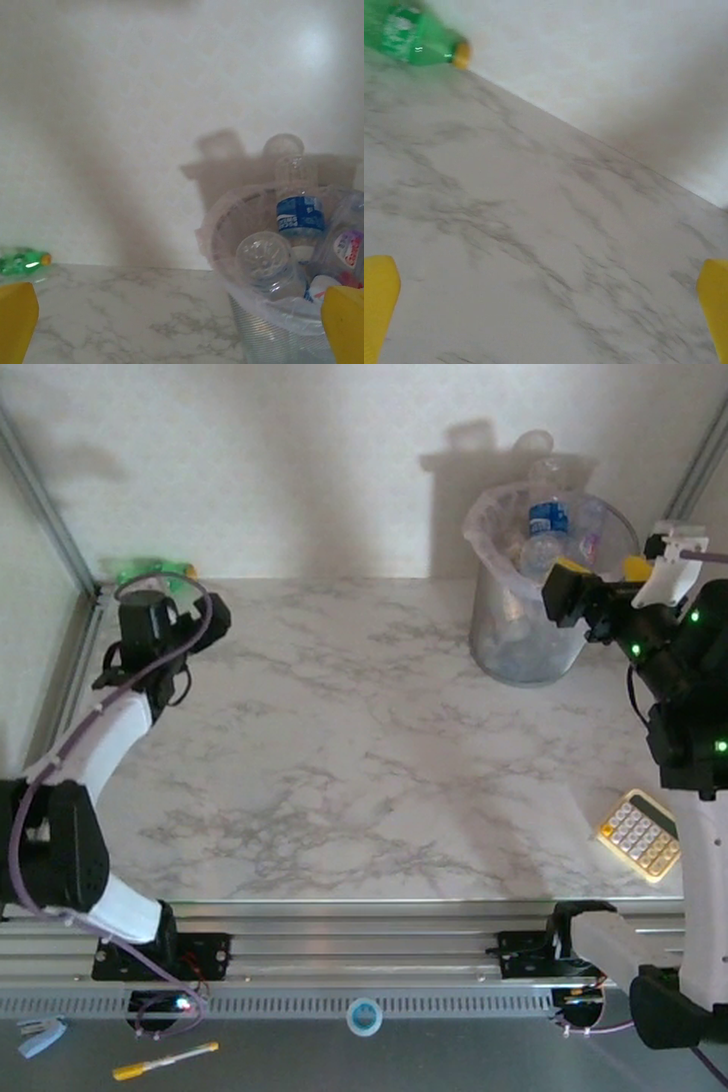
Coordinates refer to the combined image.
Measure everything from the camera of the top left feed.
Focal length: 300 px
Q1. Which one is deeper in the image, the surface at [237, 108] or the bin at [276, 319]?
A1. The surface at [237, 108] is further away.

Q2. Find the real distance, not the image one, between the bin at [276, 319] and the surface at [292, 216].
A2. About 16.0 cm, straight-line.

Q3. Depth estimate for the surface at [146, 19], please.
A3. Roughly 46.8 cm from the viewpoint.

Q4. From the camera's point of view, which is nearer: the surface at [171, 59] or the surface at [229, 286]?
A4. I'd say the surface at [229, 286].

